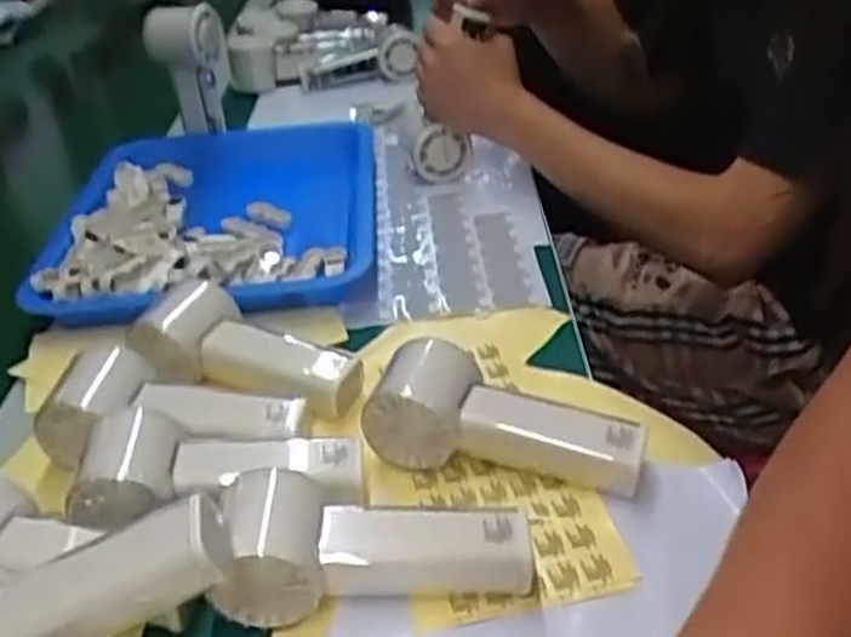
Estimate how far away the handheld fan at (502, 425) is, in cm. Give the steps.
Edges: (375, 386), (631, 497)
True size ≈ 15.6 cm
Apparent size = √((631 − 375)² + (497 − 386)²) = 279 px
Focal length ≈ 910 px
Distance from the camera = focal length × true size / apparent size = 910 × 15.6 / 279 = 50.9 cm
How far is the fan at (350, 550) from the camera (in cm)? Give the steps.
Edges: (230, 539), (533, 585)
True size ≈ 14.9 cm
Apparent size = √((533 − 230)² + (585 − 539)²) = 306 px
Distance from the camera = focal length × true size / apparent size = 910 × 14.9 / 306 = 44.3 cm
